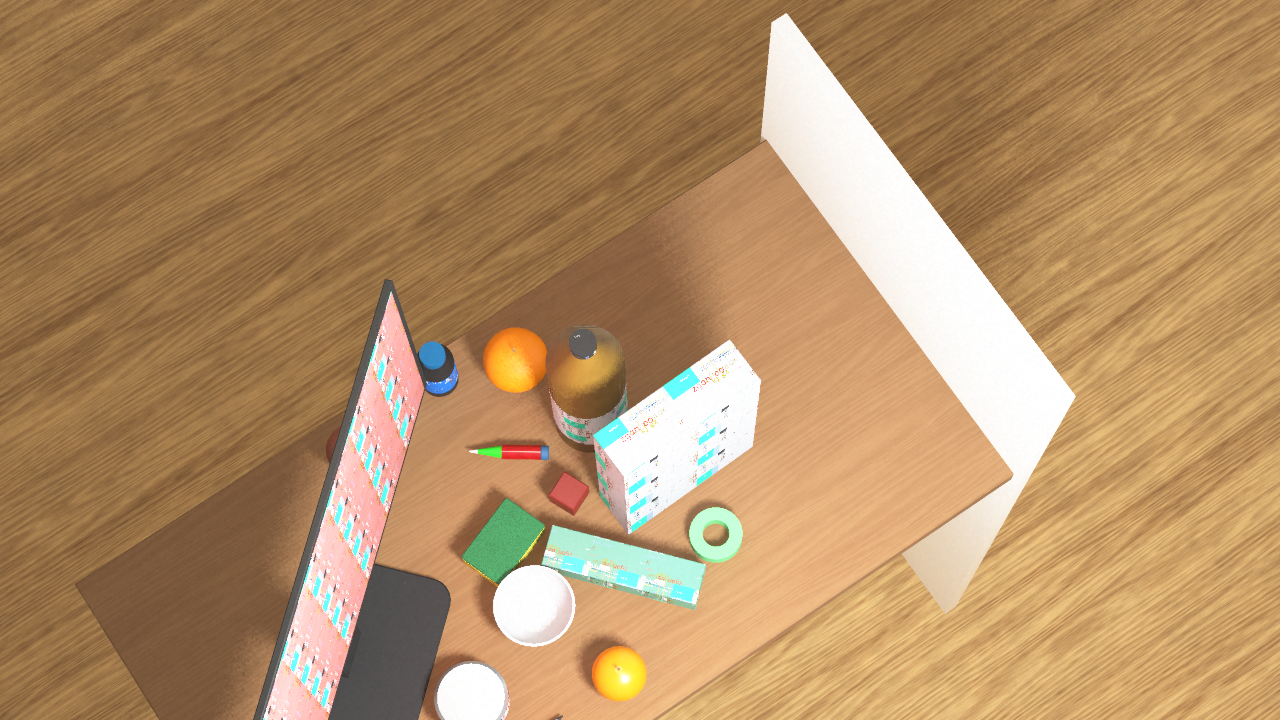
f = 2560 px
Input: Checking: how far is the bottle seen at [438, 369] from my camera right now? Use meters.
Output: It's 2.98m away.
Input: Could you tell me the width of the roll of tape? Use meters.
Output: The roll of tape: about 0.06m.
Input: Find the depth of the roll of tape. Use meters.
Output: It's 3.00m away.
